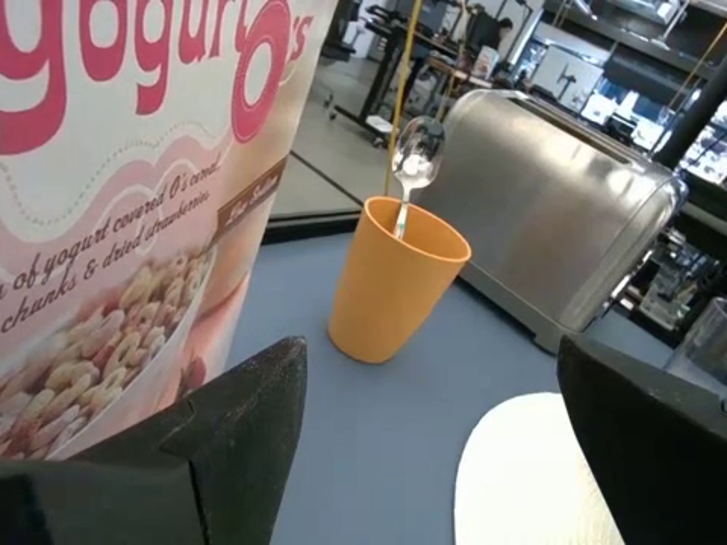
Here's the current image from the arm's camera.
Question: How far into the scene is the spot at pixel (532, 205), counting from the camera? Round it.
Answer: Around 0.48 m.

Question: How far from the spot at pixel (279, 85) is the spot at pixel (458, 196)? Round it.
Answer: I'd say 0.37 m.

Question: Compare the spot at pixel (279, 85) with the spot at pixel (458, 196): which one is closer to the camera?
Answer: The spot at pixel (279, 85) is nearer.

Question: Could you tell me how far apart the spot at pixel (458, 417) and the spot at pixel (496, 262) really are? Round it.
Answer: Estimated: 0.21 m.

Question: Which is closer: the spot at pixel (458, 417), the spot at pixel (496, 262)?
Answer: It's the spot at pixel (458, 417).

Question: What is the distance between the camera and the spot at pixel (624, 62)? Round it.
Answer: Roughly 4.23 m from the viewpoint.

